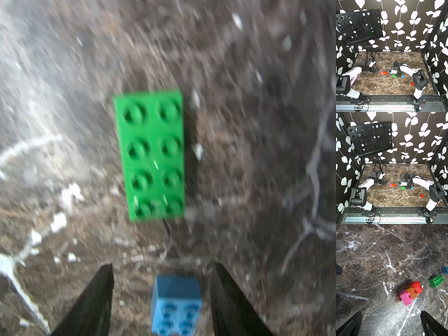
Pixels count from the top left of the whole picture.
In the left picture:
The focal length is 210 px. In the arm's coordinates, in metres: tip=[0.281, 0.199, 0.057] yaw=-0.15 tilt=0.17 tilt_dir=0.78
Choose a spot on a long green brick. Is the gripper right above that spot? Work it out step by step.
Long green brick: at (153, 156)
Going straight down, the gripper lands at: (151, 212)
Offset right in the picture ≈ -0.001 m
Offset up in the picture ≈ 0.045 m
Picture right, in the arm's axes = (cos(yaw), sin(yaw)) = (cos(-0.15), sin(-0.15)) = (0.989, -0.149)
Picture up, in the arm's axes = (-sin(yaw), cos(yaw)) = (0.149, 0.989)
Move = offset right × picture right + offset up × picture up = -0.001 × (0.989, -0.149) + 0.045 × (0.149, 0.989) = (0.006, 0.045) m
Goal = tip + move = (0.281, 0.199) + (0.006, 0.045) = (0.287, 0.244) m
Length of the move = √(0.006² + 0.045²) = 0.045 m
Lined up (within 0.02 m)? 0.045 ≥ 0.02, so no
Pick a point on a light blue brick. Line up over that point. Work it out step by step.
Light blue brick: at (176, 306)
Going straight down, the gripper lands at: (151, 212)
Offset right in the picture ≈ 0.016 m
Offset up in the picture ≈ -0.059 m
Picture right, in the arm's axes = (cos(yaw), sin(yaw)) = (cos(-0.15), sin(-0.15)) = (0.989, -0.149)
Picture up, in the arm's axes = (-sin(yaw), cos(yaw)) = (0.149, 0.989)
Move = offset right × picture right + offset up × picture up = 0.016 × (0.989, -0.149) + (-0.059) × (0.149, 0.989) = (0.007, -0.061) m
Goal = tip + move = (0.281, 0.199) + (0.007, -0.061) = (0.288, 0.138) m
Length of the move = √(0.007² + (-0.061)²) = 0.061 m
Already lined up (within 0.02 m)? 0.061 ≥ 0.02, so no
